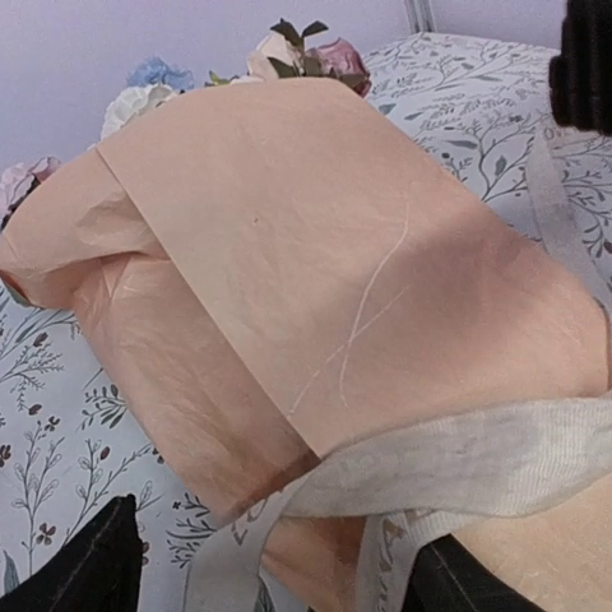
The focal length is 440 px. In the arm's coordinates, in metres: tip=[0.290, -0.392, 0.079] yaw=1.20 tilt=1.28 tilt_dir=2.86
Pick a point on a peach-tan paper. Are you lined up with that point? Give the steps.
Peach-tan paper: pixel (288, 290)
Where the gripper would land if lowered straight down: (322, 573)
Gap right in the picture ~ 0.007 m (measured in the arm's xy plane; from this camera angle, the point appears left of the landing spot)
Gap up in the picture ~ 0.089 m
Picture right, in the arm's axes = (cos(yaw), sin(yaw)) = (cos(1.20), sin(1.20)) = (0.362, 0.932)
Picture up, in the arm's axes = (-sin(yaw), cos(yaw)) = (-0.932, 0.362)
Move = gap right * picture right + gap up * picture up = 0.007 * (0.362, 0.932) + 0.089 * (-0.932, 0.362) = (-0.080, 0.039) m
Target = tip + move = (0.290, -0.392) + (-0.080, 0.039) = (0.210, -0.353) m
Distance to move = sqrt((-0.080)**2 + 0.039**2) = 0.089 m
Lined up (within 0.02 m)? 0.089 >= 0.02, so no
